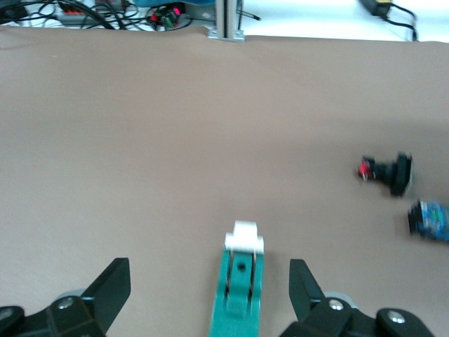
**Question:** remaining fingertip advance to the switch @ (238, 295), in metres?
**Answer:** 0.075 metres more.

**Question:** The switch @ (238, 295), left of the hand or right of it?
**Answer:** Right.

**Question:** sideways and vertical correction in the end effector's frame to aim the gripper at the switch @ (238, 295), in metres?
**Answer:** Shift 0.021 metres to the right and 0.056 metres down.

